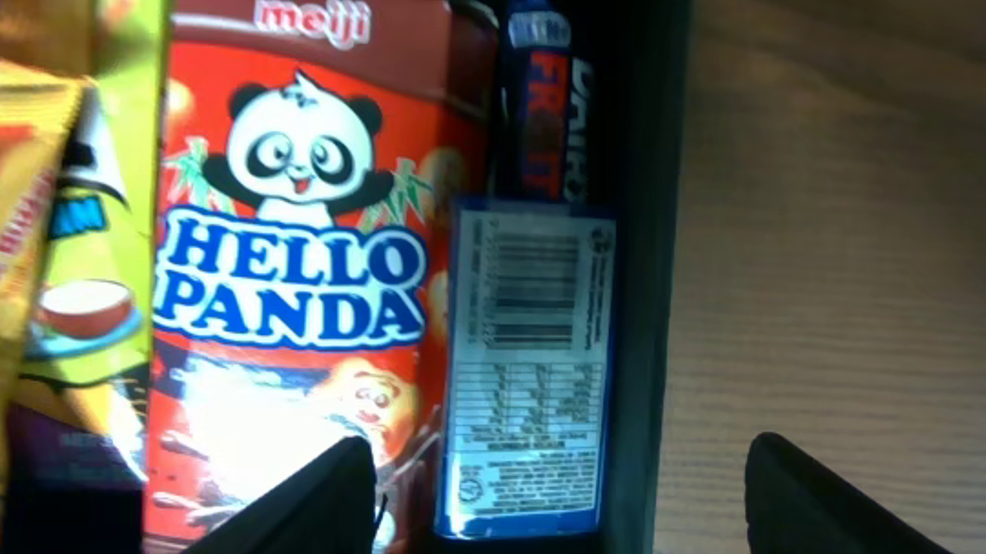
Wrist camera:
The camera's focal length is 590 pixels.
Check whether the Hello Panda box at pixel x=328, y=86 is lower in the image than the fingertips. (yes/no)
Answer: no
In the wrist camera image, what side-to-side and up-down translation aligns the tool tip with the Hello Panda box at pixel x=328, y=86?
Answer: 4.8 centimetres to the left / 5.4 centimetres up
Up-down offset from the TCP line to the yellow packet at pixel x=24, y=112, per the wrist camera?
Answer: 4.9 centimetres up
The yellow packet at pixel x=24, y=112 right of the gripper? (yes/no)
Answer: no
